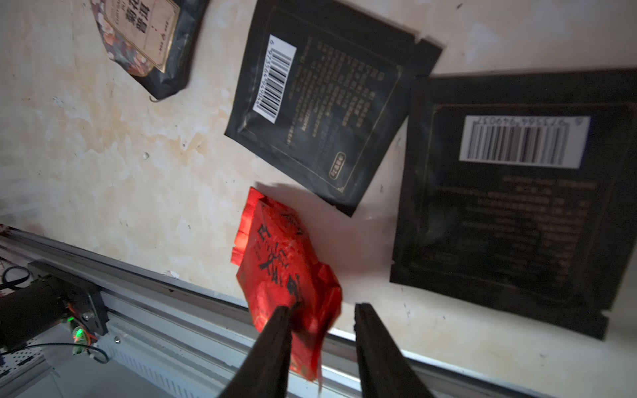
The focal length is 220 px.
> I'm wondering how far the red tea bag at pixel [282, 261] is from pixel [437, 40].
approximately 10.8 centimeters
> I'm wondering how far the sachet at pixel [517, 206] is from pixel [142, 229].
approximately 28.0 centimeters
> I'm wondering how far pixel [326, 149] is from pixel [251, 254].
approximately 6.7 centimeters
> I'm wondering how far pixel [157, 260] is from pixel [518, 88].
approximately 28.3 centimeters
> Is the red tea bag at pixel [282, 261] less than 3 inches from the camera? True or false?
false
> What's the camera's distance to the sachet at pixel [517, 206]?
approximately 8.8 centimeters
